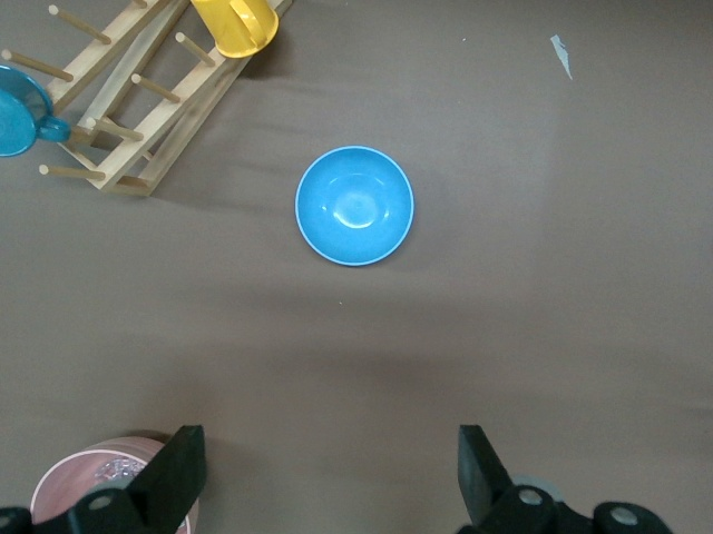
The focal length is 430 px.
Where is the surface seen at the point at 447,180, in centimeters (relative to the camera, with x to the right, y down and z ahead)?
(10.7, -11.2, 52.9)

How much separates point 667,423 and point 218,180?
0.655 meters

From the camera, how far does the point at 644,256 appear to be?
52.7 centimetres

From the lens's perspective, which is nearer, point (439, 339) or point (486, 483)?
point (486, 483)

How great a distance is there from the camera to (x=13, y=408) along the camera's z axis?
60.4cm

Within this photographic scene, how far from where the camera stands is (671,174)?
513 mm

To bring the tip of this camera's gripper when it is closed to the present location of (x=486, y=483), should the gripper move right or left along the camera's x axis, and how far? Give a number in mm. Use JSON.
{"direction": "right", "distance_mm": 44}

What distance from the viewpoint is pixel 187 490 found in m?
0.136

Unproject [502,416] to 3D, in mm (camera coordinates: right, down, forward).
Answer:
(187, 190, 564)

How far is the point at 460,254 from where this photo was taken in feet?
1.771

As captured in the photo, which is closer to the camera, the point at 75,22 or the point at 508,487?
the point at 508,487

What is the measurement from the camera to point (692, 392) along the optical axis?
545 millimetres

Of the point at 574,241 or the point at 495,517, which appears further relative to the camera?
the point at 574,241

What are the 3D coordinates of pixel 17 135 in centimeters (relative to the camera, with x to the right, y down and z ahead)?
(-32.8, -13.1, 40.9)

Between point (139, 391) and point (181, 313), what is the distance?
5.06 inches

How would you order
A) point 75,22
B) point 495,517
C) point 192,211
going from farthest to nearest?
point 192,211 → point 75,22 → point 495,517

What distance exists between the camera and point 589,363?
1.798 ft

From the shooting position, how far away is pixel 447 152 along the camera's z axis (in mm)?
525

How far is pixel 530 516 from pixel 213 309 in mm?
525

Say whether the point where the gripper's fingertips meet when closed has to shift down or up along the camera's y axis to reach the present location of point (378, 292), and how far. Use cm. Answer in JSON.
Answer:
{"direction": "up", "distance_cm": 3.6}

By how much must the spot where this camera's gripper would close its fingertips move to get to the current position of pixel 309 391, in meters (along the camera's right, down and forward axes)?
(-0.058, 0.097, 0.410)

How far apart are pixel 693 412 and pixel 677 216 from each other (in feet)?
0.829

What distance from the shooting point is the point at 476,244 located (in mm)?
537

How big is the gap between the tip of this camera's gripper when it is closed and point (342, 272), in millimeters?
392

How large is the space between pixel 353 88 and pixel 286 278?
0.249m

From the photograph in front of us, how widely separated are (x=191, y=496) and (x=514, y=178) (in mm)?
493

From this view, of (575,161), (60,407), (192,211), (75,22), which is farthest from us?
(60,407)
